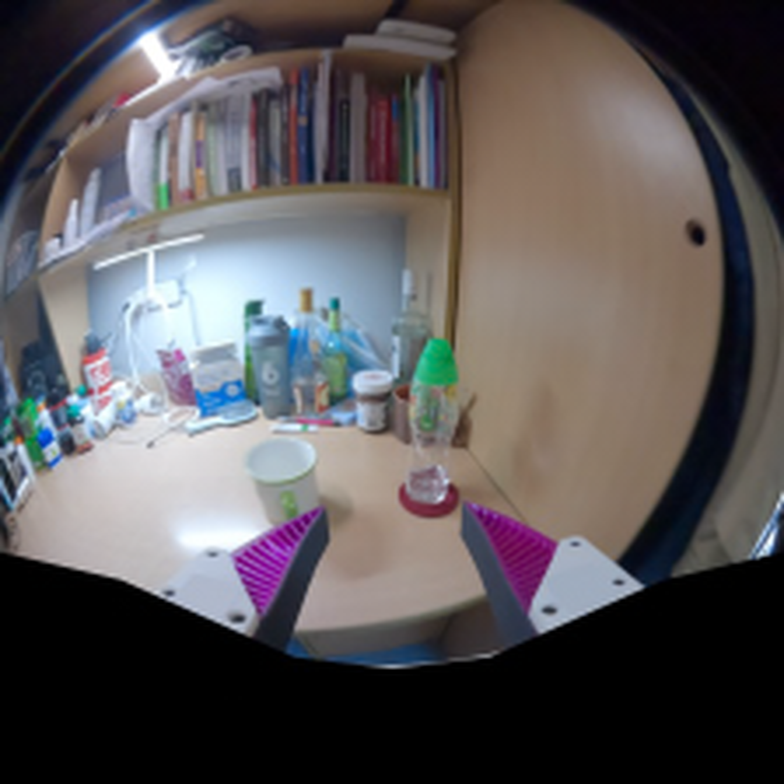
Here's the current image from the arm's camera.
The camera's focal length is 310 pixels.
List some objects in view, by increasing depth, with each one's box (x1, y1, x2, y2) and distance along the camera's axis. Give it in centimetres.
- clear bottle with green cap: [406, 340, 458, 504], 35.3 cm
- white mug: [245, 438, 318, 525], 41.6 cm
- red round coaster: [399, 483, 458, 518], 42.5 cm
- gray shaker bottle: [248, 315, 290, 420], 55.6 cm
- clear glass bottle: [392, 270, 430, 385], 61.5 cm
- green glass bottle: [322, 298, 346, 406], 65.8 cm

